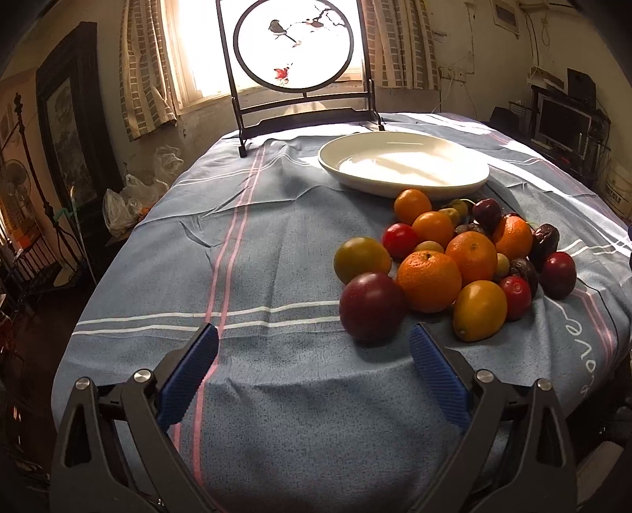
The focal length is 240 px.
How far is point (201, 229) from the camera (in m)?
0.275
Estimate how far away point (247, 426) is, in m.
0.100
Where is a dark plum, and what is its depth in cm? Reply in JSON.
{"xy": [371, 306], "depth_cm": 12.8}
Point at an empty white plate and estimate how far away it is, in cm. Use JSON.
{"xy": [402, 185], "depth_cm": 22.7}
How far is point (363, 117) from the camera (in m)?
0.554
